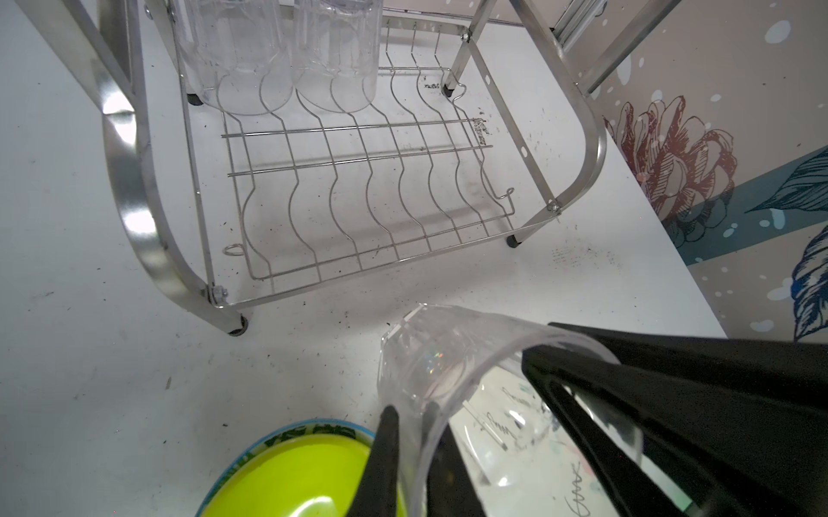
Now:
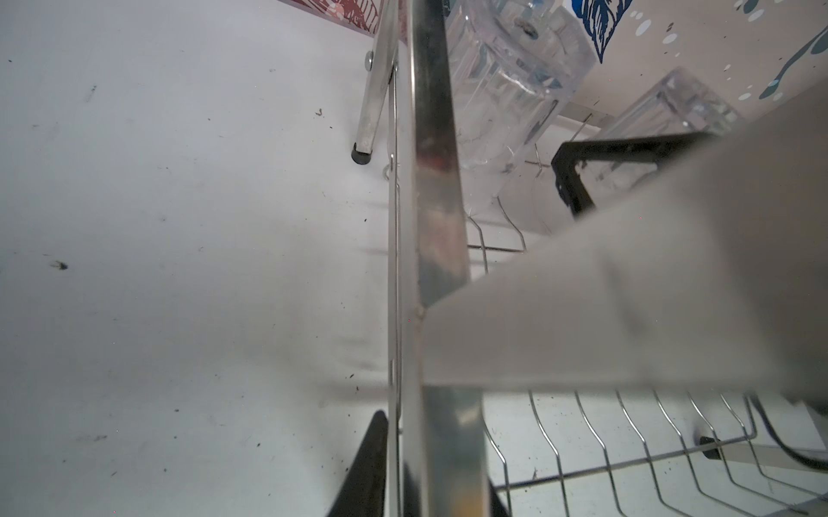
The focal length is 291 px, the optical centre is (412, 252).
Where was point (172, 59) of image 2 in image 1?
out of view
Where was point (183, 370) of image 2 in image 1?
[91, 247]
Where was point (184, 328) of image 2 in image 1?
[81, 223]
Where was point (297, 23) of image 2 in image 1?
out of view
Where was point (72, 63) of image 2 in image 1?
out of view
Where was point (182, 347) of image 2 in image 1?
[84, 234]
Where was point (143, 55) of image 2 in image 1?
out of view
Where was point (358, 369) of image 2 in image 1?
[229, 218]
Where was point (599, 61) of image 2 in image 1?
out of view
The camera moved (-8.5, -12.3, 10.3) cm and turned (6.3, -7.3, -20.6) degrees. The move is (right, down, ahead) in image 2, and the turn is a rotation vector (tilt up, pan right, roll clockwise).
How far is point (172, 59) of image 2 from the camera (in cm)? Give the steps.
In image 1: out of view, so can't triangulate
Estimated depth ≈ 21.9 cm
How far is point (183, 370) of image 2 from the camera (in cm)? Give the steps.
In image 1: (91, 247)
Lens distortion: small
Corrected for the turn = (91, 247) rotated by (-6.3, 7.3, 20.6) degrees = (180, 185)
Parallax in y = 185 - 370 = -185 px
Pixels from centre = 185 - 252 = -67 px
Depth = (focal length * move down - pixels from centre * move ahead) / parallax = (291 * (-12.3) - (-67) * 10.3) / (-185) = (-3579.3 - (-690.1)) / (-185) = -2889.2 / (-185) = 15.6 cm
